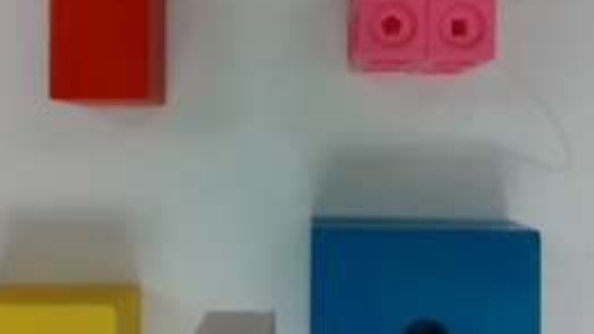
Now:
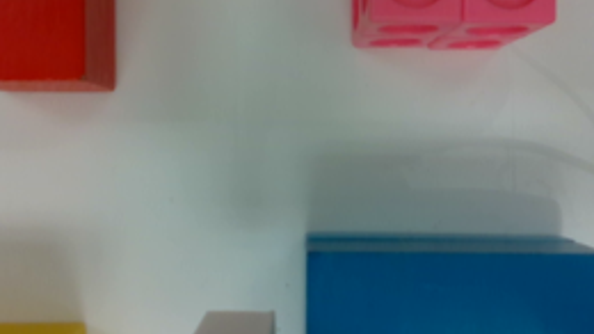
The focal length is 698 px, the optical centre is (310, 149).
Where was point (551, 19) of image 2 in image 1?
[492, 56]
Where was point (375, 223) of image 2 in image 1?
[365, 208]
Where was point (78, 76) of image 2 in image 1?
[143, 96]
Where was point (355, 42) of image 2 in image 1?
[350, 68]
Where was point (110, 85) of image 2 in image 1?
[162, 100]
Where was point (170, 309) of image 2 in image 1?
[206, 274]
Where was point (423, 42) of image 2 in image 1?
[402, 69]
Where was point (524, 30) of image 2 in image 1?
[474, 63]
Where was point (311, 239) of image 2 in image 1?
[315, 220]
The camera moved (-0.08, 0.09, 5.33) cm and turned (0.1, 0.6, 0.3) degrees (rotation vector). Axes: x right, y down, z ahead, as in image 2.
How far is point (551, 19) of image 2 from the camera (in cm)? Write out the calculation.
Match in image 1: (492, 56)
Lens distortion: small
Without the rotation = (492, 56) rotated by (-0.1, -0.6, -0.3) degrees = (484, 57)
Shift in x = 484 - 551 = -67 px
Pixels from centre = 484 - 310 = 174 px
Depth = (focal length * move right - pixels from centre * move ahead) / shift = (698 * (-0.08) - 174 * 5.33) / (-67) = (-55.84 - 927.42) / (-67) = -983.26 / (-67) = 14.7 cm
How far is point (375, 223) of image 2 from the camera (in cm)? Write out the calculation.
Match in image 1: (365, 208)
Lens distortion: small
Without the rotation = (365, 208) rotated by (-0.1, -0.6, -0.3) degrees = (358, 209)
Shift in x = 358 - 375 = -17 px
Pixels from centre = 358 - 310 = 48 px
Depth = (focal length * move right - pixels from centre * move ahead) / shift = (698 * (-0.08) - 48 * 5.33) / (-17) = (-55.84 - 255.84) / (-17) = -311.68 / (-17) = 18.3 cm
